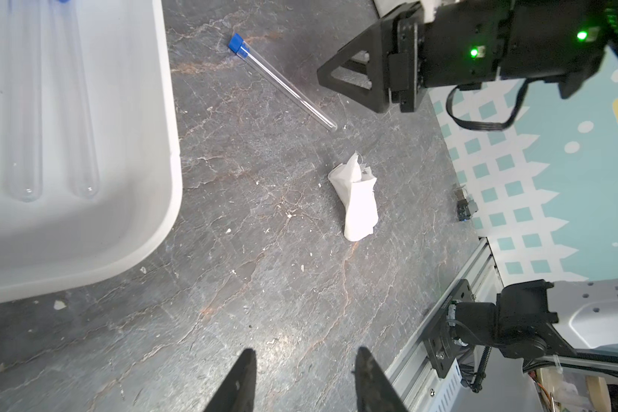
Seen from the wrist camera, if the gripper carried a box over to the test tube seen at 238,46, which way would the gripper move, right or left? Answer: Left
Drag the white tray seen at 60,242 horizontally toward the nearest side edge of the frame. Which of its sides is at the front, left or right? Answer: Left
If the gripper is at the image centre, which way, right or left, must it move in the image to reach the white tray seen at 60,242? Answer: Left
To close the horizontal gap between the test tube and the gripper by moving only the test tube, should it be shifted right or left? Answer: Right
